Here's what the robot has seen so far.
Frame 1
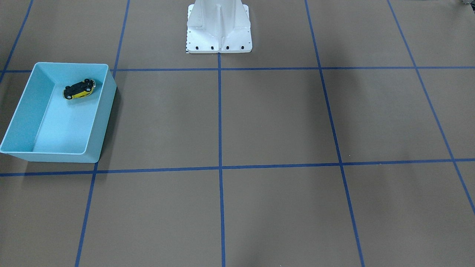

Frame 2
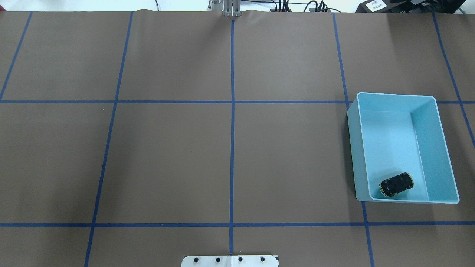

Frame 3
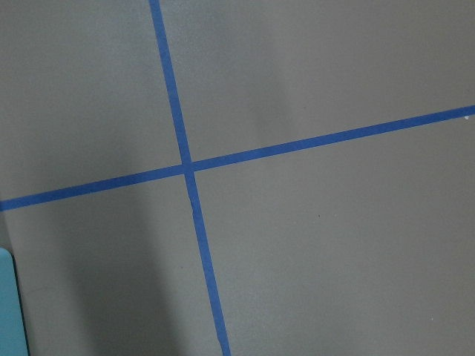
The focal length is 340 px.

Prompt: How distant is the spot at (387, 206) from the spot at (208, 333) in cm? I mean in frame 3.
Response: around 23.3 centimeters

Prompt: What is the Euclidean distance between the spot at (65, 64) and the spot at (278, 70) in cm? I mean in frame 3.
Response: around 21.8 centimeters

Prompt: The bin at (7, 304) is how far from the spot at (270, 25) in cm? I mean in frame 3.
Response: around 37.7 centimeters

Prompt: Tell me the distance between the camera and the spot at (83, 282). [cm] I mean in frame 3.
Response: around 34.7 centimeters

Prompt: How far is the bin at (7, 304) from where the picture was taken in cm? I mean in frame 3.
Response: around 31.8 centimeters

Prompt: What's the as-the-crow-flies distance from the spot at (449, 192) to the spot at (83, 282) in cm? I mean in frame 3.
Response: around 40.1 centimeters

